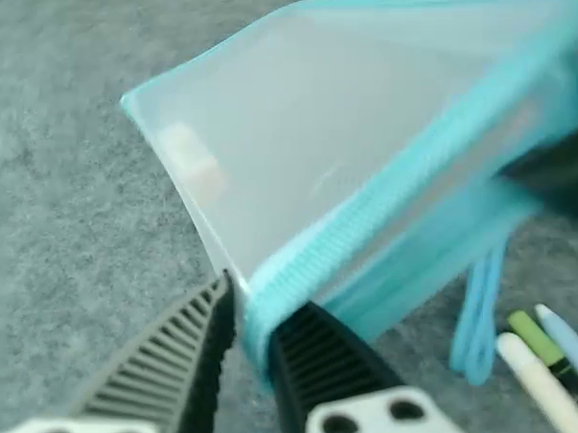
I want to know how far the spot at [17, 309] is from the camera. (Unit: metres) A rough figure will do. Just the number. 0.20
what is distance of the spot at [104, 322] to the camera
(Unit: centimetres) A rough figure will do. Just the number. 19
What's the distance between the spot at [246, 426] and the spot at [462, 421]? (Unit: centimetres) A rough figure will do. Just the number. 9
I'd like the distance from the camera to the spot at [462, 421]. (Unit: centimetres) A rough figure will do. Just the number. 18
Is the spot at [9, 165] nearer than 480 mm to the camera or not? Yes
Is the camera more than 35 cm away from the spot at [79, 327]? No
